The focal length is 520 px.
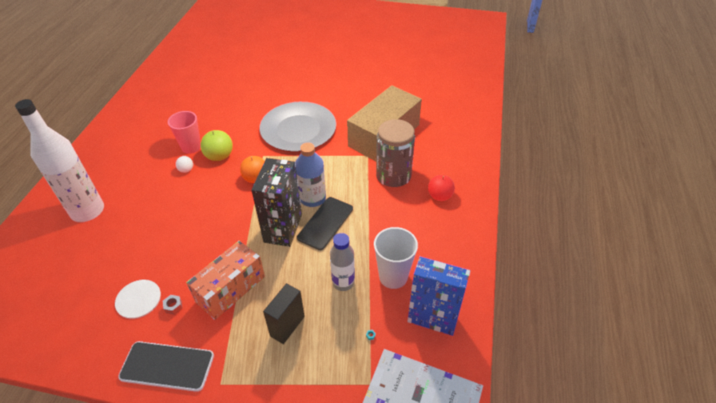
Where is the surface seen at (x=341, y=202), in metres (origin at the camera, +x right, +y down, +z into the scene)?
(-0.038, 0.003, 1.194)

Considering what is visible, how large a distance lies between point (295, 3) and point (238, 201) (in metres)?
0.96

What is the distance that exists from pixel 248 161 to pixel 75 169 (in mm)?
360

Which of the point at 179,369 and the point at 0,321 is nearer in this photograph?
the point at 179,369

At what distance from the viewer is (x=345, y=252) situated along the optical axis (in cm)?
96.3

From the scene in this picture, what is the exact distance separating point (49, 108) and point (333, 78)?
1736mm

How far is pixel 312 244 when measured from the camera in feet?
3.65

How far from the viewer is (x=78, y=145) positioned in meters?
1.35

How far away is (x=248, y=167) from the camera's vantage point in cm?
120.6

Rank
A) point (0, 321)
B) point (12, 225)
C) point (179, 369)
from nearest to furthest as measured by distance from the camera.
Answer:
1. point (179, 369)
2. point (0, 321)
3. point (12, 225)

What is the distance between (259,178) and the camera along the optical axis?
102.3cm

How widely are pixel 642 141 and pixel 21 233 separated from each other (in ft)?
7.77

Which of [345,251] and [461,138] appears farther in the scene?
[461,138]

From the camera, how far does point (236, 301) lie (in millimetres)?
1027

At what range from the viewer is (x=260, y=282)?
1059mm

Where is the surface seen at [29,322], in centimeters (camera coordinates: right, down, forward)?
(-63.6, 23.5, 100.1)

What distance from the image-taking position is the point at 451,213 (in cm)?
118.2
